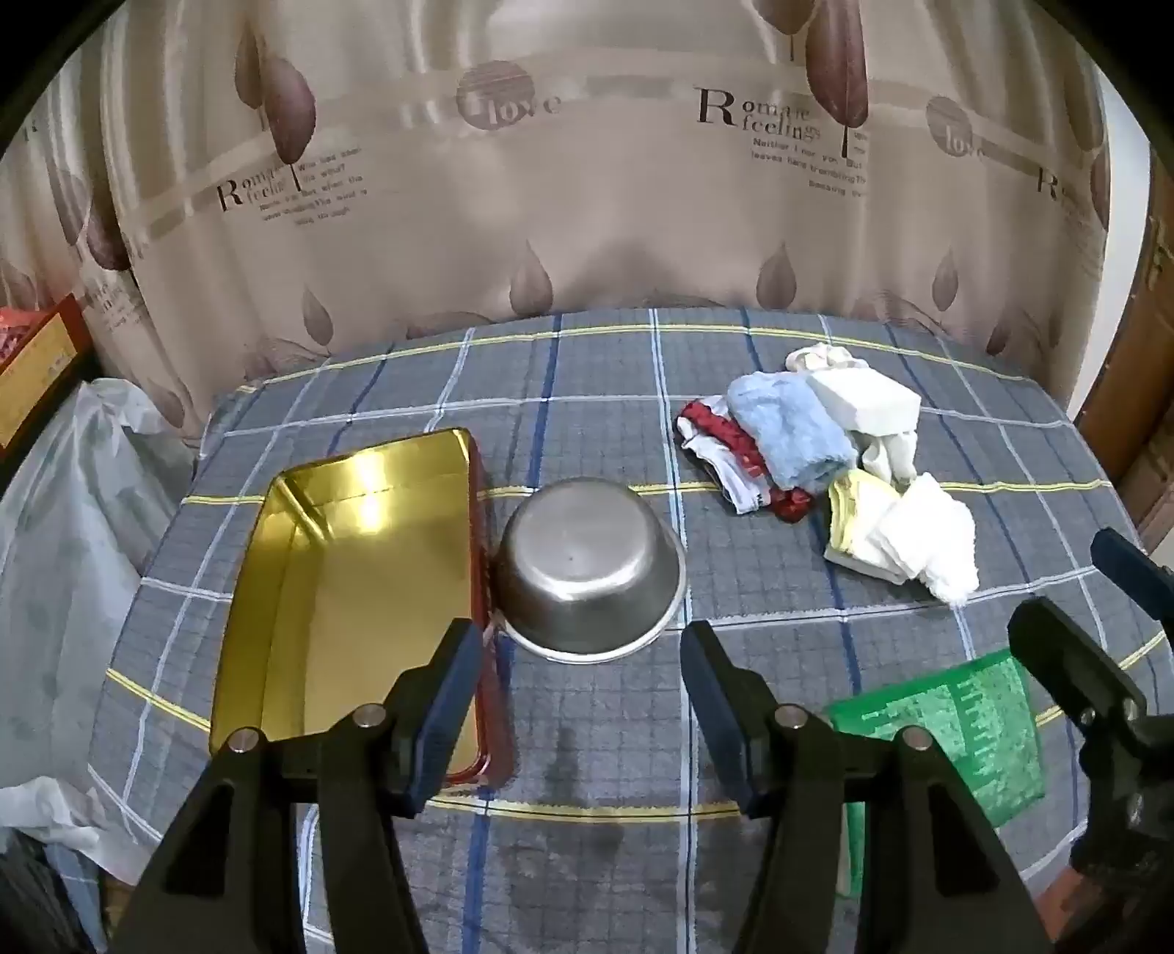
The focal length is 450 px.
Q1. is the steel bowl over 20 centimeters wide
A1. Nope.

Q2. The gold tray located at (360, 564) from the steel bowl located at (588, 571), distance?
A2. Just about 17.5 centimeters.

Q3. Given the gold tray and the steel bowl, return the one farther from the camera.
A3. The gold tray, I'd say.

